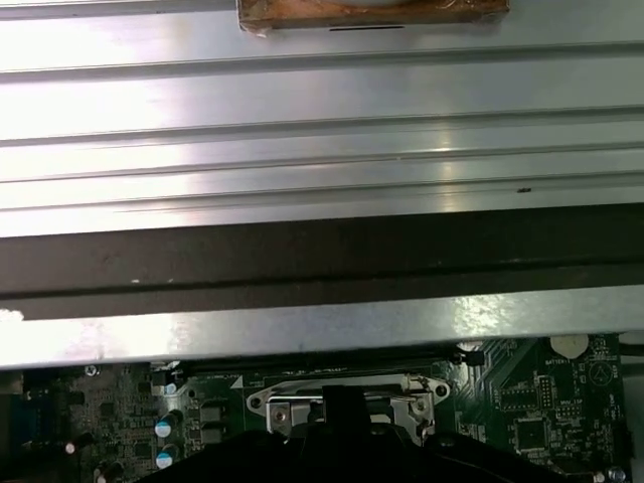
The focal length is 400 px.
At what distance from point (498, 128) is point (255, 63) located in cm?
15.1

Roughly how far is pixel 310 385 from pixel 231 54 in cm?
19.1

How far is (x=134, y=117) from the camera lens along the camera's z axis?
0.758 feet

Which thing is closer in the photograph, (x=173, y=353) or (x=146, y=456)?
(x=173, y=353)

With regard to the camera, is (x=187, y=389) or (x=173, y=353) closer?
(x=173, y=353)

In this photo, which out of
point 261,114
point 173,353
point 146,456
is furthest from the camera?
point 261,114

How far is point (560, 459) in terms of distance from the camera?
7.95 inches

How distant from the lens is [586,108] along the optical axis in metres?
0.239

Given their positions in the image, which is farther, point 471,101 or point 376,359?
point 471,101

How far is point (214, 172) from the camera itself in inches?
9.34

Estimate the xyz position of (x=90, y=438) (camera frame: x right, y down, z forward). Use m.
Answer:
(-0.115, 0.096, 0.197)

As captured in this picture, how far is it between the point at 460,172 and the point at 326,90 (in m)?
0.094

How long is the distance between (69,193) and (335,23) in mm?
185

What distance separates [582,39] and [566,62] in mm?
16

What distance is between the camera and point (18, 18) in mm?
231

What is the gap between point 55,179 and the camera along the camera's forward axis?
231 mm

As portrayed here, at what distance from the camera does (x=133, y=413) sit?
0.654ft

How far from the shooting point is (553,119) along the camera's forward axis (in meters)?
0.242

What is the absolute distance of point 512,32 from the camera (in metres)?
0.237

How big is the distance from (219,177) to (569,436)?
0.236m

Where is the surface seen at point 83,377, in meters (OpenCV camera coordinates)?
(-0.120, 0.067, 0.200)

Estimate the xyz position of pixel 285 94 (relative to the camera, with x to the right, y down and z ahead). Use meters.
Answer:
(-0.020, -0.089, 0.234)

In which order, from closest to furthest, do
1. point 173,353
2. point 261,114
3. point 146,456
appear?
point 173,353, point 146,456, point 261,114
